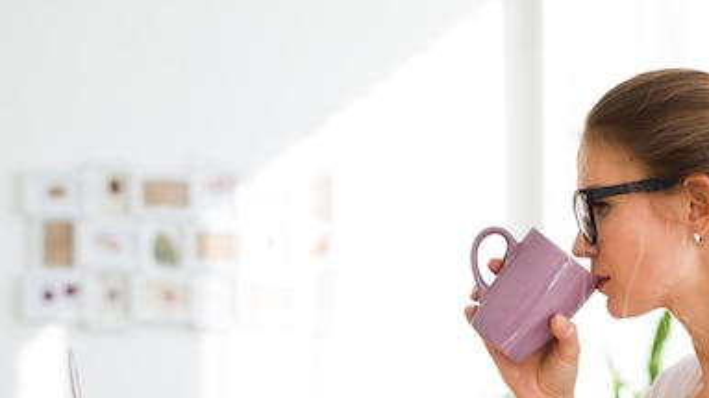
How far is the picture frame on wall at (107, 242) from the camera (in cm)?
388.7
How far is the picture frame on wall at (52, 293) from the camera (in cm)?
381.6
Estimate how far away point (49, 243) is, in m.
3.838
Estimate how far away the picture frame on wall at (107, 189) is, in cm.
389.3
